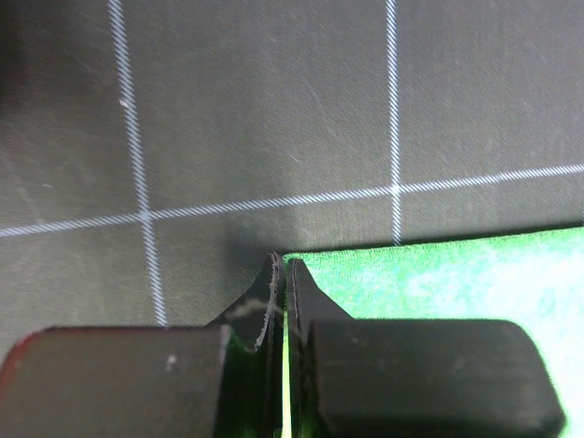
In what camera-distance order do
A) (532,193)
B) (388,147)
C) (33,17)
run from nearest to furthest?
(33,17), (388,147), (532,193)

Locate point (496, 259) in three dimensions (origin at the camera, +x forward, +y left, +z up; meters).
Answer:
(0.171, -0.096, -0.019)

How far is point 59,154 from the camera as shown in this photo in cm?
13.0

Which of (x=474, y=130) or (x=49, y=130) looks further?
(x=474, y=130)

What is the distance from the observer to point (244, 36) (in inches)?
5.41

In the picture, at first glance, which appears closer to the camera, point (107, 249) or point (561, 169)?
point (107, 249)

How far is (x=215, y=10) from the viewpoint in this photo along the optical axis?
0.134 metres

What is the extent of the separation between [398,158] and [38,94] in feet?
0.452

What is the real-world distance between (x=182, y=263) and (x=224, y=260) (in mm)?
16

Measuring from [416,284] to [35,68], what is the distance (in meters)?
0.169

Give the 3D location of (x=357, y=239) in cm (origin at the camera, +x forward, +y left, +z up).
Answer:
(16.1, -2.9, -0.9)

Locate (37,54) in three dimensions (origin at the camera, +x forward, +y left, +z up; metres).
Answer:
(0.124, 0.086, 0.055)

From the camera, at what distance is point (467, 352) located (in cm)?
3.2

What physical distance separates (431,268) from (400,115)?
0.227ft

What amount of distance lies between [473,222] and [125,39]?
0.538 feet

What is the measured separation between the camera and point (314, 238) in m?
0.156

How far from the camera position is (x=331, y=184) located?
0.154 meters

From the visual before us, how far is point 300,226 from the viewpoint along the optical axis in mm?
154

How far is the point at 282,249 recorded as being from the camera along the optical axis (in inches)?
6.05

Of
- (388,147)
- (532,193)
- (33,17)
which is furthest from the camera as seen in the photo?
(532,193)

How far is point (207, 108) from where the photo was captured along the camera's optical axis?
0.454 ft

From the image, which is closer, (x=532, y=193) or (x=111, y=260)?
(x=111, y=260)

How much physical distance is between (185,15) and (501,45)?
13.4cm
